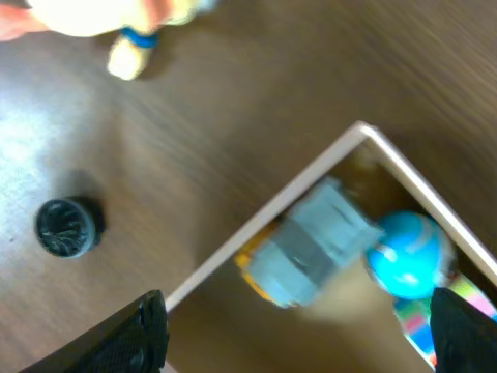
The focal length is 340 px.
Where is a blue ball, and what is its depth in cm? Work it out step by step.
Position in the image: (411, 258)
Edge pixels: (392, 294), (428, 217)
Span in pixels = √((428 − 392)² + (294 − 217)²) = 85 px
Physical span ≈ 5.7 cm
Depth = focal length × physical span / span in pixels = 340 × 5.7 / 85 = 22.8 cm
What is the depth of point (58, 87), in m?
0.287
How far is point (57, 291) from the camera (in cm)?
31.3
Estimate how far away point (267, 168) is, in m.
0.274
